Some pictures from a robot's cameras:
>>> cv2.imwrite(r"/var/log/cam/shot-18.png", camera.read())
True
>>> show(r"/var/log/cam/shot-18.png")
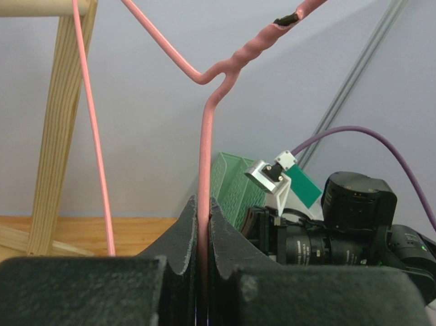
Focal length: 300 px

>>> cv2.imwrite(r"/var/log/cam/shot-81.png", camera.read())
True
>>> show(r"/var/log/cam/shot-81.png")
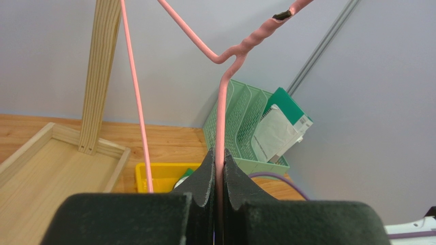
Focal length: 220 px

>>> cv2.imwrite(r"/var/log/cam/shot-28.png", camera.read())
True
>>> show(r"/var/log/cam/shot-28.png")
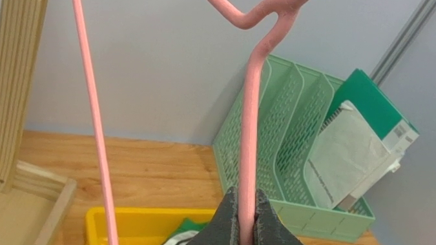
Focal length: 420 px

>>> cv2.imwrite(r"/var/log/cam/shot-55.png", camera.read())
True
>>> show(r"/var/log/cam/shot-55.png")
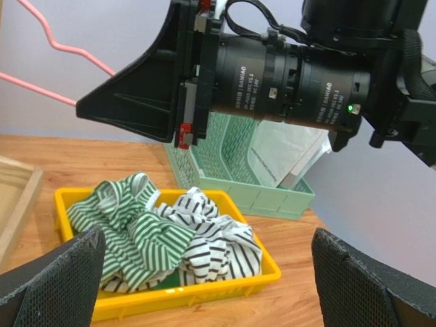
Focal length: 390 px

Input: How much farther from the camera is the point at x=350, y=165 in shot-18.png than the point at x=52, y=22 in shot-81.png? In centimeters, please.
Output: 42.8 centimeters.
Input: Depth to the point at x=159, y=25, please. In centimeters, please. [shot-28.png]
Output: 80.4 centimeters.
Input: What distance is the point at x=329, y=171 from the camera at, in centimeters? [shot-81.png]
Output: 91.6 centimeters.
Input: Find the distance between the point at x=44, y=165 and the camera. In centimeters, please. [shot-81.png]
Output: 57.4 centimeters.
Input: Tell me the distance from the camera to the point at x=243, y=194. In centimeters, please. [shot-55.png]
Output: 91.1 centimeters.
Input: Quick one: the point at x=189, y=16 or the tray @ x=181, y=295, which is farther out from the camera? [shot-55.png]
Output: The tray @ x=181, y=295.
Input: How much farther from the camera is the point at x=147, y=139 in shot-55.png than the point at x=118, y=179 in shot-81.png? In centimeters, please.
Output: 44.4 centimeters.
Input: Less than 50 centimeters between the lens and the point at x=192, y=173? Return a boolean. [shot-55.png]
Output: False
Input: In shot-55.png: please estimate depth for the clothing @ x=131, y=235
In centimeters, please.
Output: 61.1 centimeters.
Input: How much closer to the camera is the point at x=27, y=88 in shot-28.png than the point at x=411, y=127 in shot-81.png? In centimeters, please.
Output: 12.8 centimeters.
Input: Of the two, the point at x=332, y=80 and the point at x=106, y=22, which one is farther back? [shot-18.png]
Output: The point at x=332, y=80.
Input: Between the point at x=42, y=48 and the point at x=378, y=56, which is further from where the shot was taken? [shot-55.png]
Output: The point at x=42, y=48.
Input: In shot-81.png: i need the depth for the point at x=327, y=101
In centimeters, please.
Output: 95.3 centimeters.
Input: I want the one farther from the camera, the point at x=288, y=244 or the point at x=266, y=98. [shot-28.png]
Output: The point at x=266, y=98.
